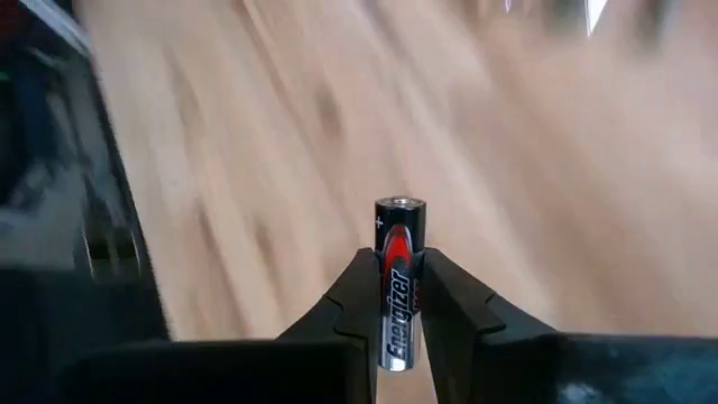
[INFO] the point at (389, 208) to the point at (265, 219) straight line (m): 0.235
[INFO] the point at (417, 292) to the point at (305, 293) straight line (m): 0.202
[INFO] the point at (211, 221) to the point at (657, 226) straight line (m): 0.330
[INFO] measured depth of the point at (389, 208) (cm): 9.1
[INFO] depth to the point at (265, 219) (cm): 30.7
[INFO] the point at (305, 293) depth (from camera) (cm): 28.0
